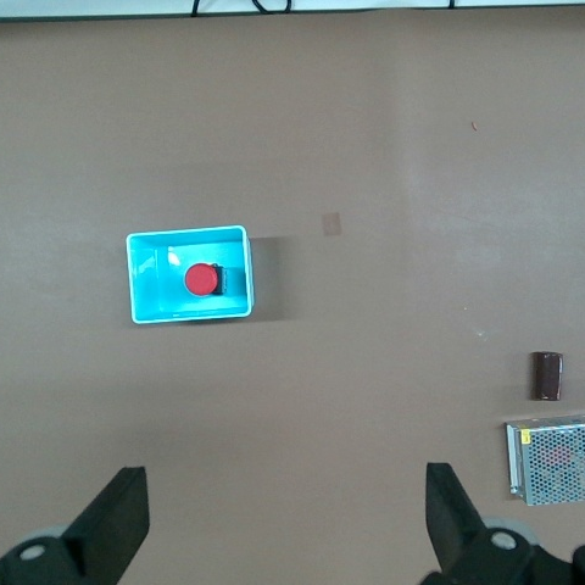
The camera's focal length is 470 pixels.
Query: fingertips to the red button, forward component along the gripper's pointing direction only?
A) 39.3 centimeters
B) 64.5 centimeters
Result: A)
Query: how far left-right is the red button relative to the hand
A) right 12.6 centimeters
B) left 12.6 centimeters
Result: B)
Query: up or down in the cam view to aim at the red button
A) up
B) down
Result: A)
